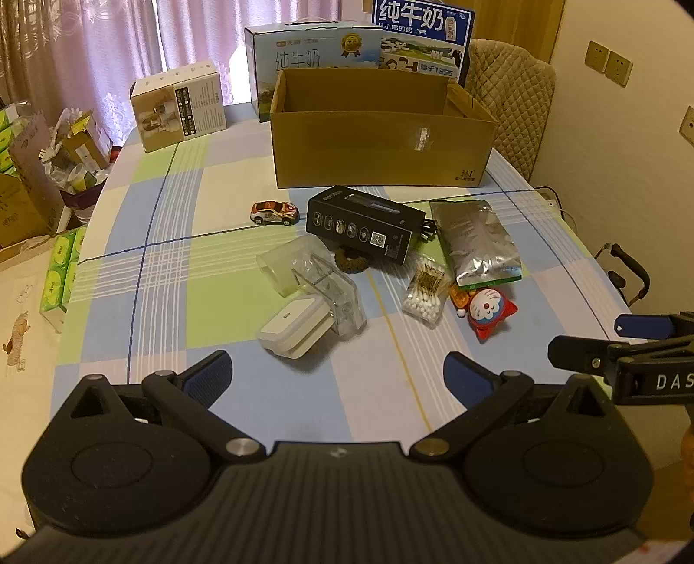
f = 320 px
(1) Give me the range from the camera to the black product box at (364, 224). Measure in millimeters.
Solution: 351 mm
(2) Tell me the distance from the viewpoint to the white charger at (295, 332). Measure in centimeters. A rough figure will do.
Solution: 26 cm
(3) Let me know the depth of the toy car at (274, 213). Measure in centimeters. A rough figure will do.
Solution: 42 cm
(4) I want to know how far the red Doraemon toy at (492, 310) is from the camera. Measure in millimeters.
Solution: 301 mm
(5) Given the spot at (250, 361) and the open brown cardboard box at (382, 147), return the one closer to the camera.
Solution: The spot at (250, 361)
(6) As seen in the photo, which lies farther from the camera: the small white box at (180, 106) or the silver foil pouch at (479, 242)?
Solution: The small white box
